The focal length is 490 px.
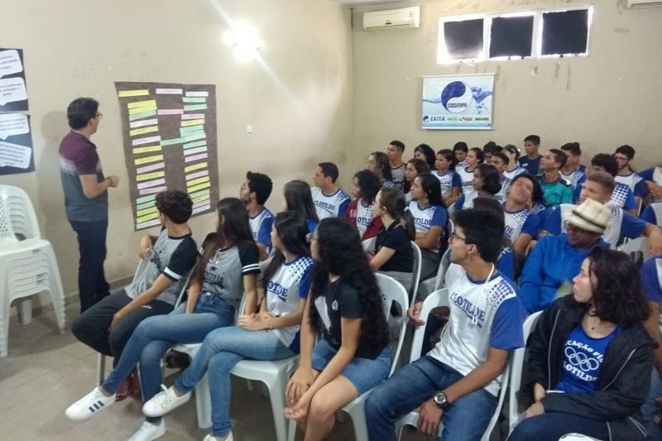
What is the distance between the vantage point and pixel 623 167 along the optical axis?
478cm

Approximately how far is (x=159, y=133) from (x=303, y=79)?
228 cm

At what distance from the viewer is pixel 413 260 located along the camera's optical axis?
2.62 meters

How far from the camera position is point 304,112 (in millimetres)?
5965

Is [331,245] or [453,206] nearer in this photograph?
[331,245]

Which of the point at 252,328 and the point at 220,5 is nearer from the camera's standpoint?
the point at 252,328

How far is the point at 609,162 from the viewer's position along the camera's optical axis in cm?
369

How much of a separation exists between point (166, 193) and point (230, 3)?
9.90 feet

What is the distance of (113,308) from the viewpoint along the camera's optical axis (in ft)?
7.84

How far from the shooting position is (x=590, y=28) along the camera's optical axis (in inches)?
217

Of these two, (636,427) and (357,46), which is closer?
(636,427)

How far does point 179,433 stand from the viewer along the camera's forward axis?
2.16m

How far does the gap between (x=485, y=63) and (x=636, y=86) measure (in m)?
1.66

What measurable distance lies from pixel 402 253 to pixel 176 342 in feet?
3.90

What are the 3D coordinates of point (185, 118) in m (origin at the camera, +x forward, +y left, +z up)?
(4.32, 1.27, 0.89)

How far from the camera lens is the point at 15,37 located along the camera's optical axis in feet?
10.1

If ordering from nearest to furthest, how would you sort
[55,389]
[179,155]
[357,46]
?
1. [55,389]
2. [179,155]
3. [357,46]

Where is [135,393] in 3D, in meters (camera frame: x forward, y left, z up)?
(2.37, 0.94, -0.83)

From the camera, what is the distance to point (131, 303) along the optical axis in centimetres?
230

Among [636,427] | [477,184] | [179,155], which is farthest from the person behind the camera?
[179,155]

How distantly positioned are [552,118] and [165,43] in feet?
14.3

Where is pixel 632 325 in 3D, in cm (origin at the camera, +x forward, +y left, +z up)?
(152, -93, -32)

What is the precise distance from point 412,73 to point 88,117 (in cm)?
451
